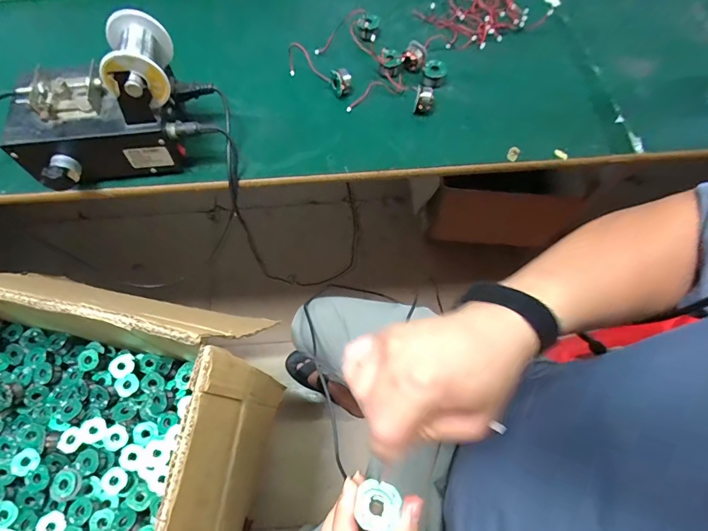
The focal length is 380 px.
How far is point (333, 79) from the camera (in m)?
0.50
